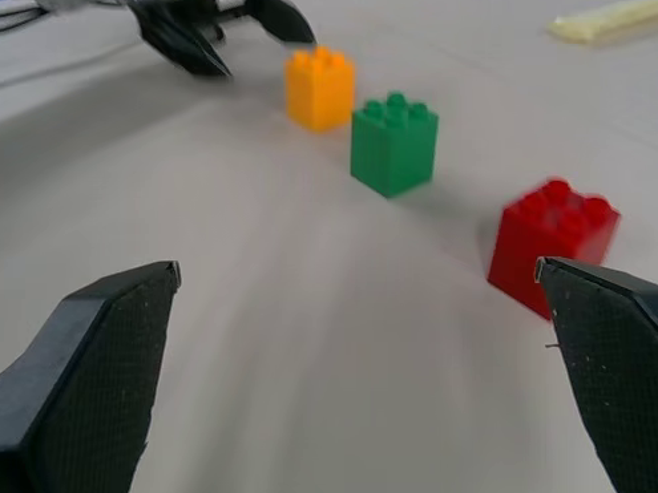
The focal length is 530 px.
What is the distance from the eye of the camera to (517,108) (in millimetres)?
347

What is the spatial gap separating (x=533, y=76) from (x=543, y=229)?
0.25 meters

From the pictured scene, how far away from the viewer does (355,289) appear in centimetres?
21.5

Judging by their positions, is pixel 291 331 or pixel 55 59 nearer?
pixel 291 331

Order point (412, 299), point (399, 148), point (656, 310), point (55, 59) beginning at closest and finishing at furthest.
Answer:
point (656, 310), point (412, 299), point (399, 148), point (55, 59)

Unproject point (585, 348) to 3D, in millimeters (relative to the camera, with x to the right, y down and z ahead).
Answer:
(42, 17, 85)

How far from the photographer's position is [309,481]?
152 millimetres

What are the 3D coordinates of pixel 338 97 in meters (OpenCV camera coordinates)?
(0.006, -0.091, 0.319)

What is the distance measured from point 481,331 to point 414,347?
27 mm

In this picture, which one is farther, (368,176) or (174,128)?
(174,128)

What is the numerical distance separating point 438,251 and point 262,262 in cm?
7.7

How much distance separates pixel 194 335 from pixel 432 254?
4.17 inches

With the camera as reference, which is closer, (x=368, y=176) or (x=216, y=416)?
(x=216, y=416)

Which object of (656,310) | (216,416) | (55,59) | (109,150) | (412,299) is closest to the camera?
(656,310)

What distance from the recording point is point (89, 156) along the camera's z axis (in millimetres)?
303

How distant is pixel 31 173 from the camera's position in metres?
0.29

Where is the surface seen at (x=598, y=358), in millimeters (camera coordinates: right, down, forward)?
(42, 17, 81)

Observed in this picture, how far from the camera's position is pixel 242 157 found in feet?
0.99

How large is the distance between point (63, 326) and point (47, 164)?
0.870 ft

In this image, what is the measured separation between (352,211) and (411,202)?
0.03 metres

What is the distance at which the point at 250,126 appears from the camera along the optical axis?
32.9cm

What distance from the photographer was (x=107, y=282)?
0.08 m

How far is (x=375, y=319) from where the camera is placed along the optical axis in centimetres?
20.1
